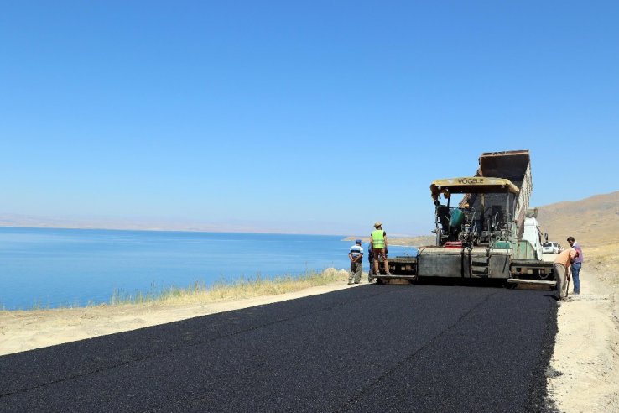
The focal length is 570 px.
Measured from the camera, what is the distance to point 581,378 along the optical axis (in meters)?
5.88

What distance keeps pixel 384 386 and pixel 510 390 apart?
1.13 m

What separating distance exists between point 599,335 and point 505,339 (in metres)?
2.10

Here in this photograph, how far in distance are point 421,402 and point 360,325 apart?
3.73 metres

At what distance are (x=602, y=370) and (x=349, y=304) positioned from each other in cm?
526

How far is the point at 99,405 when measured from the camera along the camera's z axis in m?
4.68

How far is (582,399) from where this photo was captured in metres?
5.16

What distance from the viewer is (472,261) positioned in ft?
46.3

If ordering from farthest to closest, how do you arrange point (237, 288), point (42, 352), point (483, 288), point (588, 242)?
point (588, 242) > point (237, 288) > point (483, 288) > point (42, 352)

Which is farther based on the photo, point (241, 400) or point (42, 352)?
point (42, 352)

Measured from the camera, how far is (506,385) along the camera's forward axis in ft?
17.3

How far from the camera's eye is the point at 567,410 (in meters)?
4.76

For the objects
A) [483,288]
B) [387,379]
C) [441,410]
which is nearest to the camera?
[441,410]

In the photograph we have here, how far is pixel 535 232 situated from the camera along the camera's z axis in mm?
18610

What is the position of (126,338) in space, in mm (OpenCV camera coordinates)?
(-2465, 1778, 7626)

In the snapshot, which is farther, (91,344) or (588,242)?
(588,242)

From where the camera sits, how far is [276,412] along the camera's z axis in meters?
4.49

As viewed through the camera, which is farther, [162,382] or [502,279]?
[502,279]

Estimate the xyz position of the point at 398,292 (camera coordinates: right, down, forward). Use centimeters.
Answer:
(206, 198, 1304)

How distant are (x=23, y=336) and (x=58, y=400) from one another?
4.39 meters

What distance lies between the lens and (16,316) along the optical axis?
1266 cm

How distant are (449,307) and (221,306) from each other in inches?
189

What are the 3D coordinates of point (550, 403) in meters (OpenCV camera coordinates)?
(2.08, 1.70, 4.89)
